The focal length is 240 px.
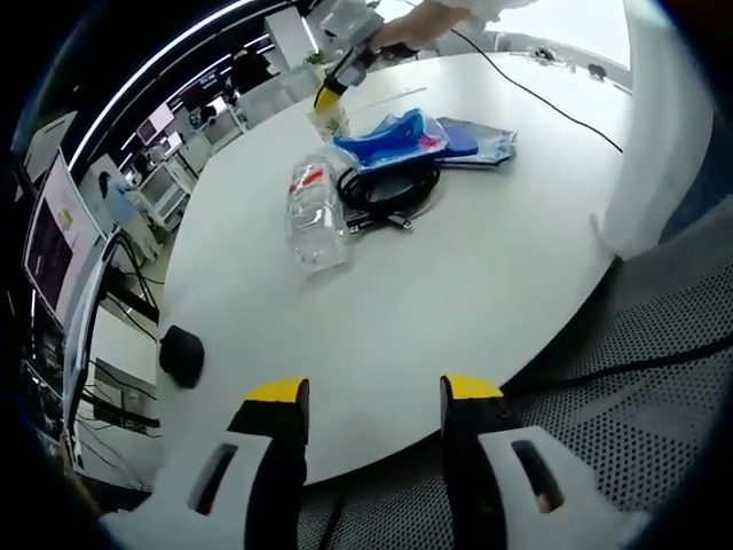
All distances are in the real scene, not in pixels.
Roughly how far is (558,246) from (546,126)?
11.26 inches

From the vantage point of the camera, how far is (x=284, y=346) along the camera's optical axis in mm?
193

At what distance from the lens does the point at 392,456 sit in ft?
0.41

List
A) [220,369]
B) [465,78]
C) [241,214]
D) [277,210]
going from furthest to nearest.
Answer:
[465,78]
[241,214]
[277,210]
[220,369]

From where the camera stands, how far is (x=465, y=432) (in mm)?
66

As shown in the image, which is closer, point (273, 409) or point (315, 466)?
point (273, 409)

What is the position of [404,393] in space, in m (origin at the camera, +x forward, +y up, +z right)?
(0.146, -0.080, 0.020)

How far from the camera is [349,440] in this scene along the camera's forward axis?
13.6 centimetres

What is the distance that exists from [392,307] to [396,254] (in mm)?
51

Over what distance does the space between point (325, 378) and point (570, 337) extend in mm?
188

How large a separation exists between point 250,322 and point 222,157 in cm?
82.0

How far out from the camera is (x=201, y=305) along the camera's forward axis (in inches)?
10.22

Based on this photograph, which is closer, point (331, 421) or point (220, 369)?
point (331, 421)

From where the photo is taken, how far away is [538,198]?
202 mm

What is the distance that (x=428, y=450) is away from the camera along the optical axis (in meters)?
0.12

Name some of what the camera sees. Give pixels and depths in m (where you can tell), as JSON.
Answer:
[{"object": "black mouse", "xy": [180, 354], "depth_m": 0.194}, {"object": "clear bottle", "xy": [314, 215]}, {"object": "white table", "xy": [458, 264], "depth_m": 0.190}]

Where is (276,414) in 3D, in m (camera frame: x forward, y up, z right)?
(0.077, -0.055, -0.038)

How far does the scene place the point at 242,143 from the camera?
0.70 meters
